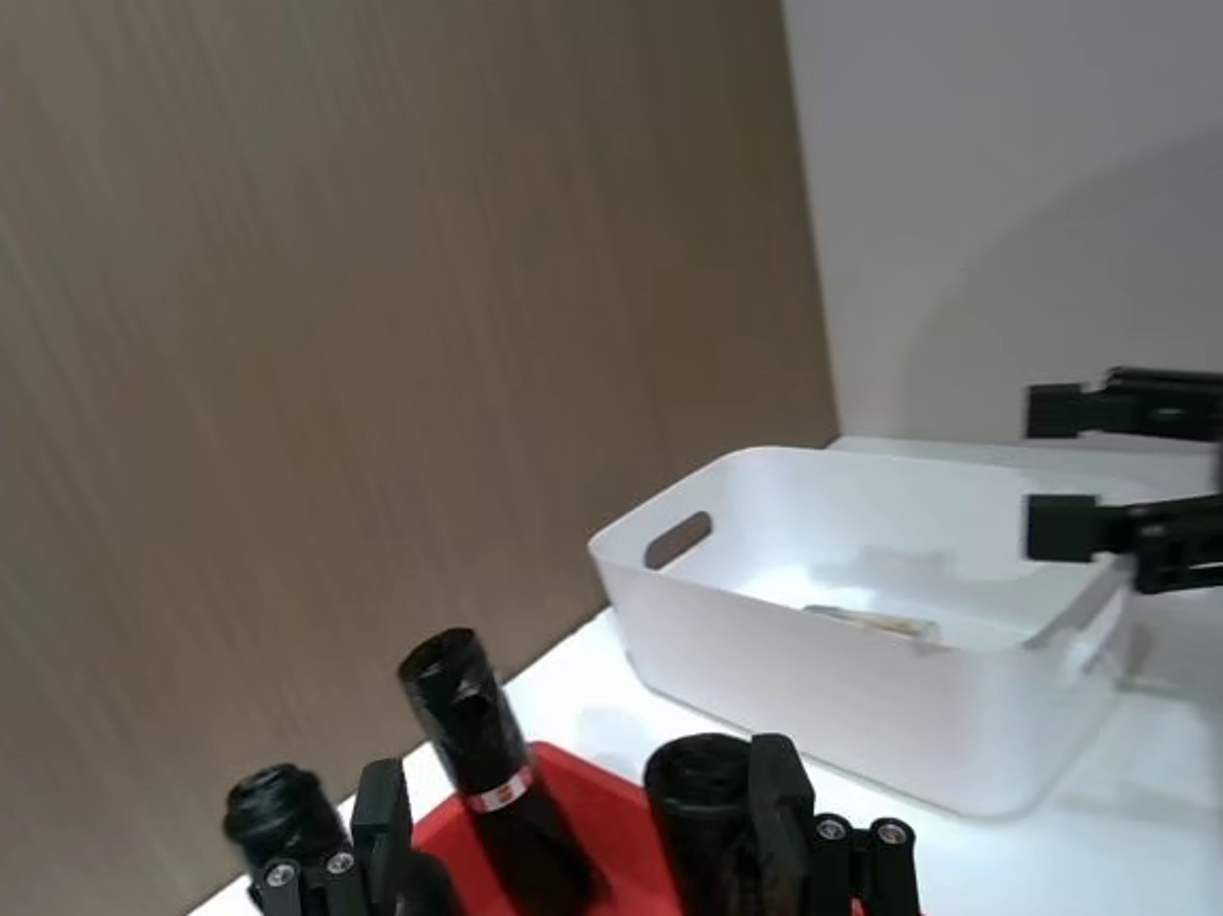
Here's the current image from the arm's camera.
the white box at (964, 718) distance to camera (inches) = 15.9
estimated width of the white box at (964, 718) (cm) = 30.2
